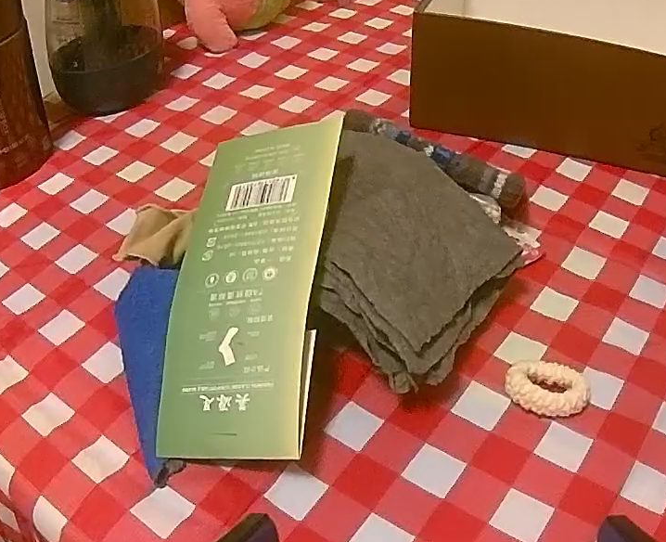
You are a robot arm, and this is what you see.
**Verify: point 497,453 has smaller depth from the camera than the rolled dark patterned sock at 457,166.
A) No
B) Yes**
B

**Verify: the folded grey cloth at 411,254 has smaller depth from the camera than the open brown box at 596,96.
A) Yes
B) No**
A

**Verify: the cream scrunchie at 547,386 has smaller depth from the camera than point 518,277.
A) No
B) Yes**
B

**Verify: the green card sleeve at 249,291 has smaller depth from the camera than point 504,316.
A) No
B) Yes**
B

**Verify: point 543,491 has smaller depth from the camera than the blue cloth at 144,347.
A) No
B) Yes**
B

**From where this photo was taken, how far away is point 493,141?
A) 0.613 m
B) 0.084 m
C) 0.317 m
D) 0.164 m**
A

